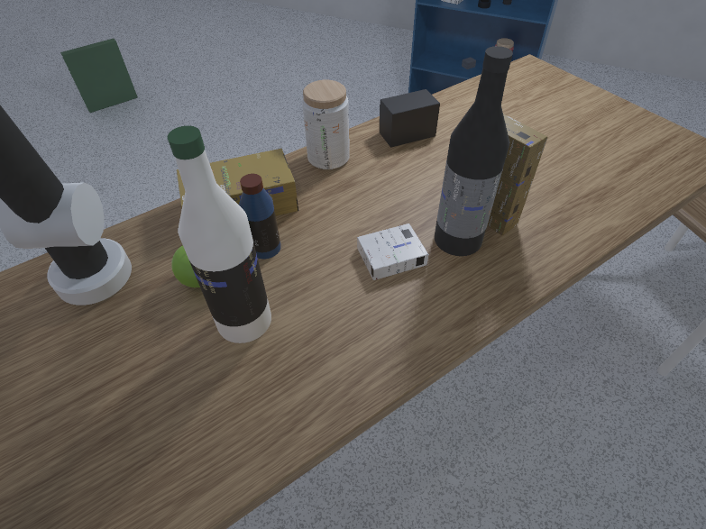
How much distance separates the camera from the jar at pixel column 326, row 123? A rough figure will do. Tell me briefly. The jar at pixel column 326, row 123 sits about 80 cm away.
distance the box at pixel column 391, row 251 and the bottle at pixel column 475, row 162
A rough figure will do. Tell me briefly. About 18 cm.
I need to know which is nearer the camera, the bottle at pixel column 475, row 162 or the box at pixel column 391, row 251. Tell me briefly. the bottle
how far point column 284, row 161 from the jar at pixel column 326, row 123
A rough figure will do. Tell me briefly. Just about 10 cm.
